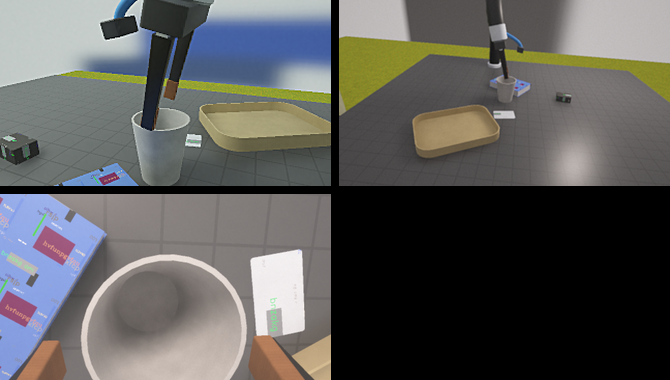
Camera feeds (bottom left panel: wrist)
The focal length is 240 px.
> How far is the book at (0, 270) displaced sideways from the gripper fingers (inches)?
4.5 in to the left
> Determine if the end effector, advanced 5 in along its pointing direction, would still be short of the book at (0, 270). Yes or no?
no
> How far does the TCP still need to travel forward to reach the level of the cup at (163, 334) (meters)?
0.092 m
